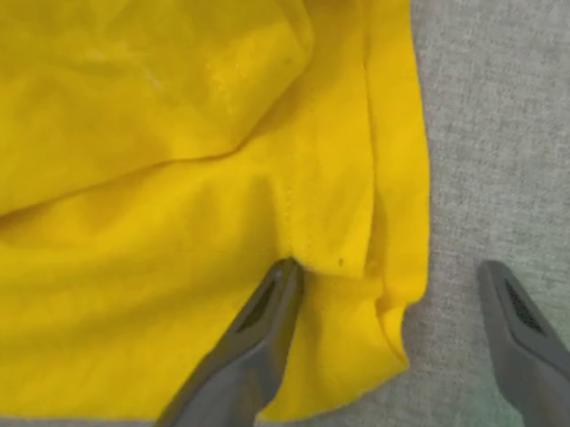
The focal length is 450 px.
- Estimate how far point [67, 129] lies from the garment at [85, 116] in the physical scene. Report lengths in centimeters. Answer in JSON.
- {"result_cm": 0.4}
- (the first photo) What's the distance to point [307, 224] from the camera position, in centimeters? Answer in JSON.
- {"result_cm": 9.6}
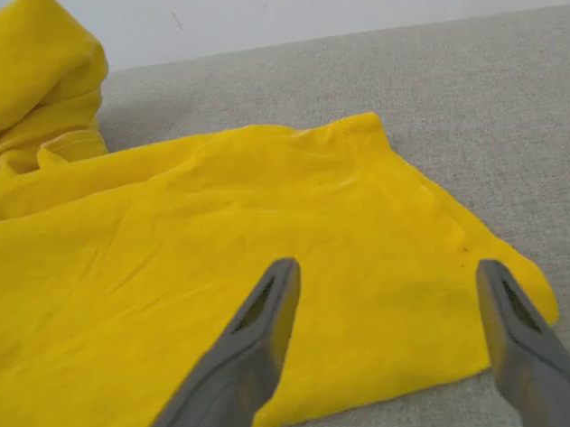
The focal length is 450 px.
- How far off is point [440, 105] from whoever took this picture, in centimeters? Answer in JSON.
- {"result_cm": 23.6}
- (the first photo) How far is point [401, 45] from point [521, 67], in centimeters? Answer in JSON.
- {"result_cm": 3.1}
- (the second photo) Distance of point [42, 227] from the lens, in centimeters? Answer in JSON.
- {"result_cm": 18.8}
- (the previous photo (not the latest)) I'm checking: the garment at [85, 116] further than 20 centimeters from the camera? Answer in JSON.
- {"result": false}
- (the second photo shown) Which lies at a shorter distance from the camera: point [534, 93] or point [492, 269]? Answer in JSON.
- {"result": "point [492, 269]"}
